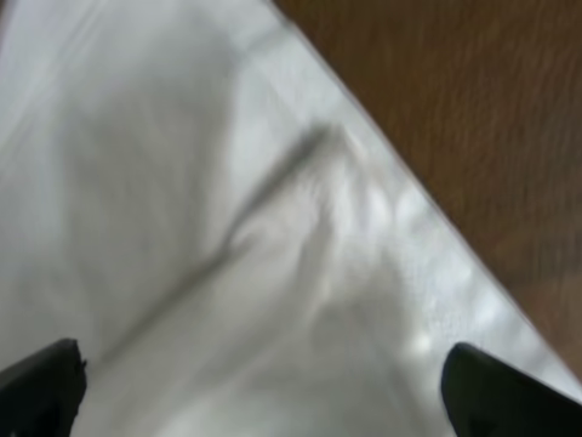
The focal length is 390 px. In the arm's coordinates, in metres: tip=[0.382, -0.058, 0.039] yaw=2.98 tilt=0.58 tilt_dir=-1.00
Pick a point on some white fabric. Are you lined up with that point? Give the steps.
White fabric: pixel (167, 210)
Where the gripper would land: (320, 313)
Error right in the image ≈ -0.068 m
Error up in the image ≈ 0.037 m
Image right, in the arm's axes = (cos(yaw), sin(yaw)) = (cos(2.98), sin(2.98)) = (-0.987, 0.161)
Image up, in the arm's axes = (-sin(yaw), cos(yaw)) = (-0.161, -0.987)
Move = error right × image right + error up × image up = -0.068 × (-0.987, 0.161) + 0.037 × (-0.161, -0.987) = (0.061, -0.047) m
New position = tip + move = (0.382, -0.058) + (0.061, -0.047) = (0.443, -0.105) m
Distance to move = √(0.061² + (-0.047)²) = 0.077 m
Lined up (within 0.02 m)? 0.077 ≥ 0.02, so no
